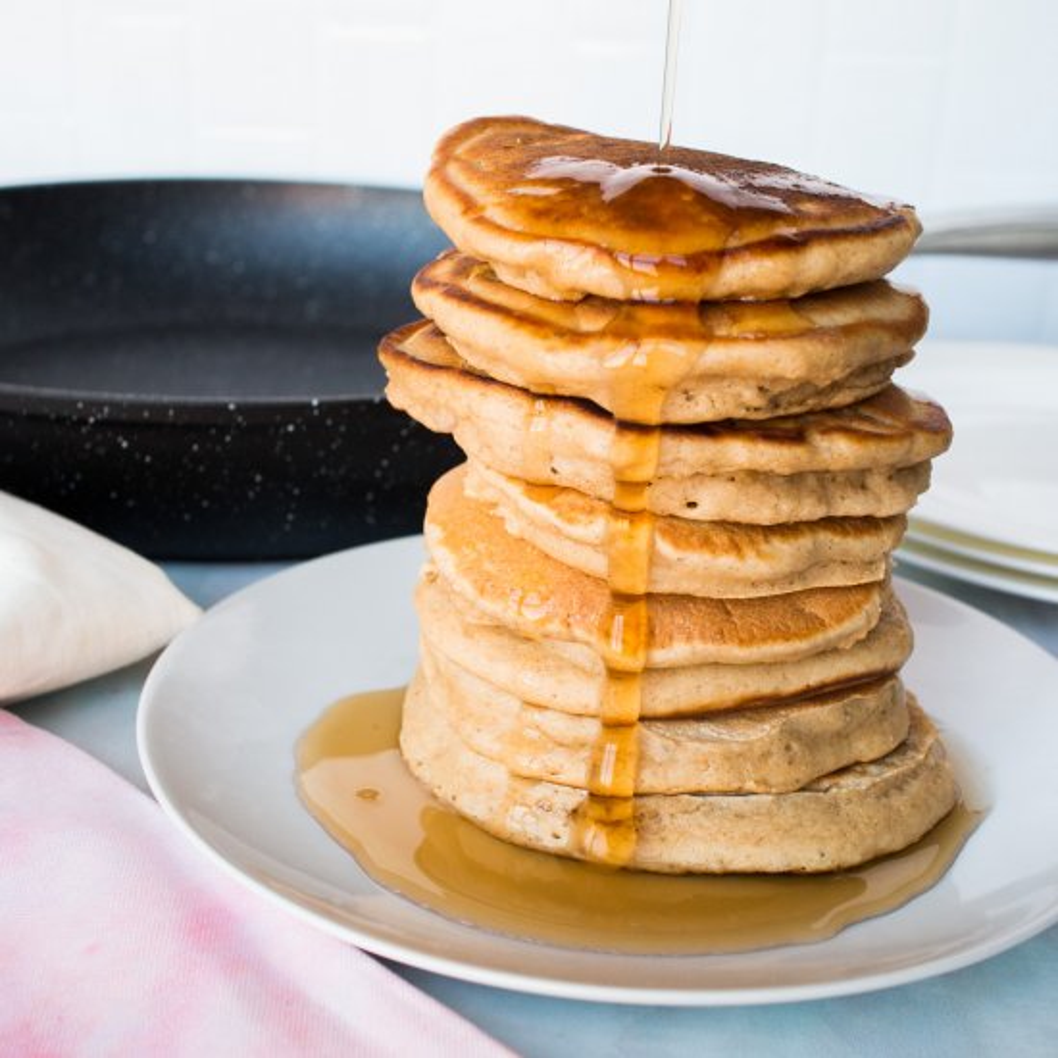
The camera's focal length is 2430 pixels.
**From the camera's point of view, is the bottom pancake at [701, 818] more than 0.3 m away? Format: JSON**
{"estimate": true}

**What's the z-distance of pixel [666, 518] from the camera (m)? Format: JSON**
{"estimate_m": 0.478}

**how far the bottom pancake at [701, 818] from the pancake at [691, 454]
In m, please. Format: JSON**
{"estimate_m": 0.077}

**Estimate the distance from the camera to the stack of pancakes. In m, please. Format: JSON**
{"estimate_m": 0.474}

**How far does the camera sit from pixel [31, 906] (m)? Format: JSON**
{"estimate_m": 0.468}

